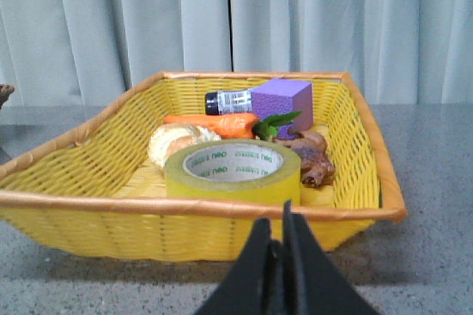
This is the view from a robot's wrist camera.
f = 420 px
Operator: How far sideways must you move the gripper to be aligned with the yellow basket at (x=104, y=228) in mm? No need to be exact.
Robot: With respect to the gripper tips, the lateral displacement of the yellow basket at (x=104, y=228) is 116 millimetres to the left.
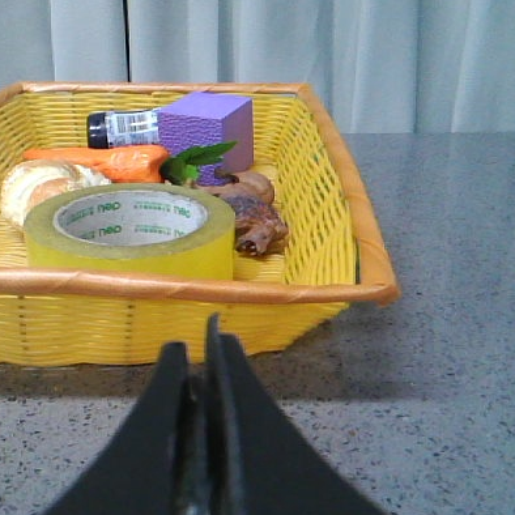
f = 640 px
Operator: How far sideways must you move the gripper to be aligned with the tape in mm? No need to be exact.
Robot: With respect to the gripper tips, the lateral displacement of the tape is 40 millimetres to the left.
